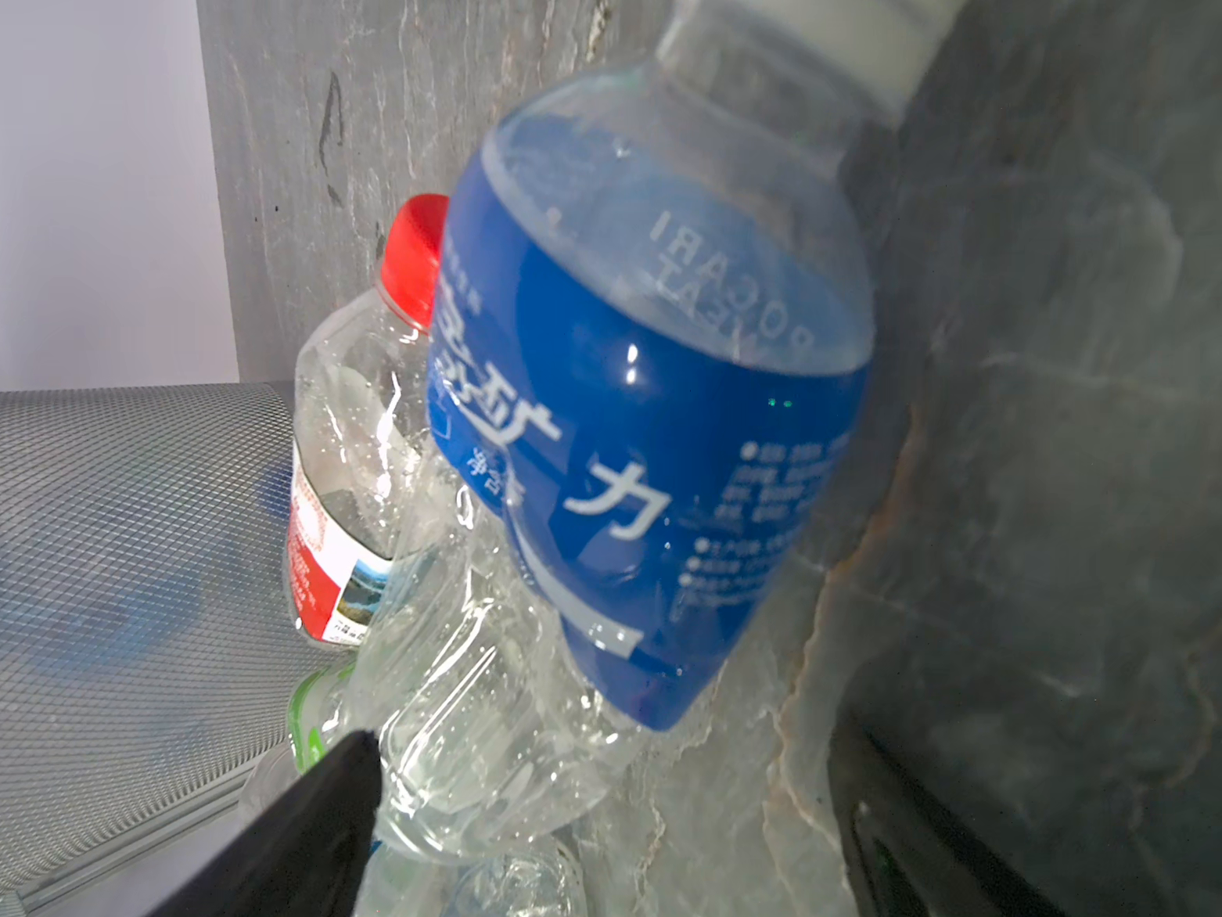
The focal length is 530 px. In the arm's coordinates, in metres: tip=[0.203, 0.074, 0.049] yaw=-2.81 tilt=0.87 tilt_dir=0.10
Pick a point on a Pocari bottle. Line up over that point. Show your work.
Pocari bottle: pixel (654, 330)
Where the gripper would land: (728, 659)
Error right in the image ≈ 0.019 m, ignoring height (the point only appears left of the landing spot because of the viewpoint)
Error up in the image ≈ 0.072 m
Image right, in the arm's axes = (cos(yaw), sin(yaw)) = (cos(-2.81), sin(-2.81)) = (-0.946, -0.326)
Image up, in the arm's axes = (-sin(yaw), cos(yaw)) = (0.326, -0.946)
Move = error right · image right + error up · image up = 0.019 · (-0.946, -0.326) + 0.072 · (0.326, -0.946) = (0.005, -0.074) m
New position = tip + move = (0.203, 0.074) + (0.005, -0.074) = (0.208, 0.000) m
Length of the move = √(0.005² + (-0.074)²) = 0.074 m
Lined up already (within 0.02 m)? 0.074 ≥ 0.02, so no
